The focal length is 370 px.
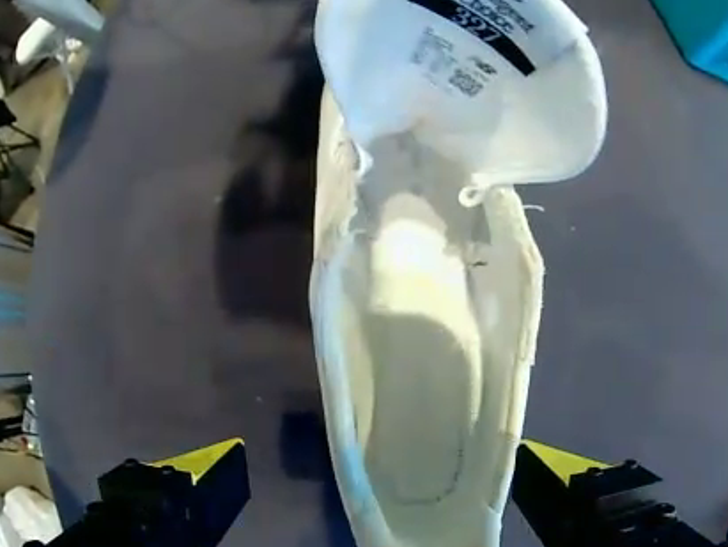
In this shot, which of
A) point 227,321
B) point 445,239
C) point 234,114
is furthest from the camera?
point 234,114

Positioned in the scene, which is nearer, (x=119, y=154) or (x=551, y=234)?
(x=551, y=234)

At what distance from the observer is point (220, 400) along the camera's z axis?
0.214m

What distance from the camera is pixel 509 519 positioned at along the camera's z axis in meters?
0.183

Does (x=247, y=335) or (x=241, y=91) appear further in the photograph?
(x=241, y=91)

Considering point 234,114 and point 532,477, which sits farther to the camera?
point 234,114

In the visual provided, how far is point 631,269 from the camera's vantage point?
0.200 m

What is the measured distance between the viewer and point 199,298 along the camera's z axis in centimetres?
22.6

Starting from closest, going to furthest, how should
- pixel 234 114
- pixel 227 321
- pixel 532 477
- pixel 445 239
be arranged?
pixel 532 477 < pixel 445 239 < pixel 227 321 < pixel 234 114

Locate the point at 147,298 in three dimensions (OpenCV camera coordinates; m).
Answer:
(-0.152, 0.014, 0.230)

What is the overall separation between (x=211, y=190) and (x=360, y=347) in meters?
0.147

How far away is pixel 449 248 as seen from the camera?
19.9 cm

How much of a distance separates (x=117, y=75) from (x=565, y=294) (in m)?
0.435

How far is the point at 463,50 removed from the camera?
8.2 centimetres

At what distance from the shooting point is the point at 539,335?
0.201m

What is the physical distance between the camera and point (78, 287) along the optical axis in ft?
0.789

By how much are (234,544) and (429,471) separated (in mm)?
149

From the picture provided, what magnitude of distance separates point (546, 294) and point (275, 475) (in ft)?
0.657

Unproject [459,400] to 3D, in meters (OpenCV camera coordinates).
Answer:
(0.052, 0.069, 0.191)

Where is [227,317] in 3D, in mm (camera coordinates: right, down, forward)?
(-85, 26, 221)

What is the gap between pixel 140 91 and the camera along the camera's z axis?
266 millimetres

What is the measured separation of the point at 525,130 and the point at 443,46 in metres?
0.031

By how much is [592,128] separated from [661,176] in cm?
22.7
